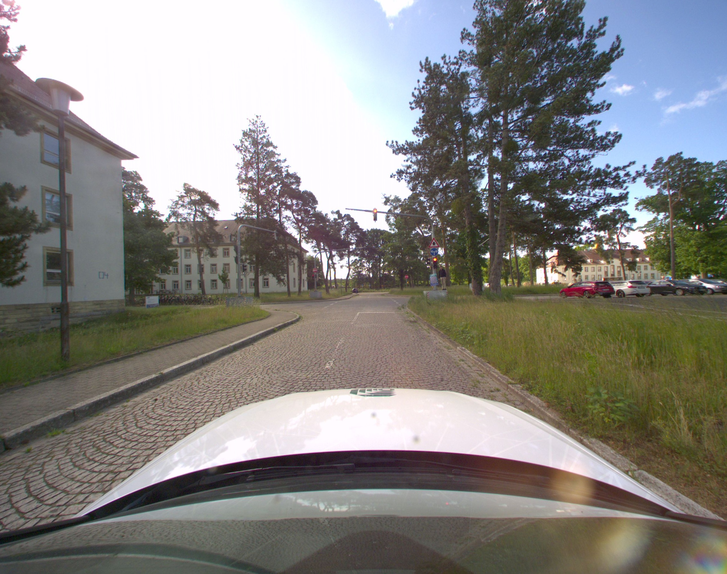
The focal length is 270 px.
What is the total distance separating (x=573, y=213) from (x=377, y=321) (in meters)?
17.0

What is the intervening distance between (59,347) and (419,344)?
7.96m

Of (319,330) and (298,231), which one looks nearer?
(319,330)

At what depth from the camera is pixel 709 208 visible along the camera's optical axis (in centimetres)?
5886

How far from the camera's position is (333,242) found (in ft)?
139

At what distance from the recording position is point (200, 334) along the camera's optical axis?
8890mm

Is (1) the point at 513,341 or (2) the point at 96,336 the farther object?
(2) the point at 96,336

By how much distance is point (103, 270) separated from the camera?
62.5 ft

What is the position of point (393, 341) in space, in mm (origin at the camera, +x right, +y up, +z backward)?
(683, -1556, -7599)

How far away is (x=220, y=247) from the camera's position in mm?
60880

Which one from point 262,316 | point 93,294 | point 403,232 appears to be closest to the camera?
point 262,316

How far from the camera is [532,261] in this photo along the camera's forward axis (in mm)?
66774

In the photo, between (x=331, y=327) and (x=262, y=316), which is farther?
(x=262, y=316)

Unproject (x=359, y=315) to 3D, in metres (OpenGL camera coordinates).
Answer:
(-0.49, -1.60, -14.78)

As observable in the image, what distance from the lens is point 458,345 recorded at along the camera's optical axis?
697 centimetres

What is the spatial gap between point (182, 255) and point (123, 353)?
2608 inches

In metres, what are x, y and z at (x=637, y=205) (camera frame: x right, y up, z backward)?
(65.83, 19.23, -66.71)

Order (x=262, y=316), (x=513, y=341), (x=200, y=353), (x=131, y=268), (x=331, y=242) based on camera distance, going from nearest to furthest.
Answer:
1. (x=513, y=341)
2. (x=200, y=353)
3. (x=262, y=316)
4. (x=131, y=268)
5. (x=331, y=242)

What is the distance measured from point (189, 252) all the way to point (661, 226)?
111292 mm

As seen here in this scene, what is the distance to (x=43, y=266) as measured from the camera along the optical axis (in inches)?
613

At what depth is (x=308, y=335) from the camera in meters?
8.97

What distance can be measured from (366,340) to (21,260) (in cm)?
1344

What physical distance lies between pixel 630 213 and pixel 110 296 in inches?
4201
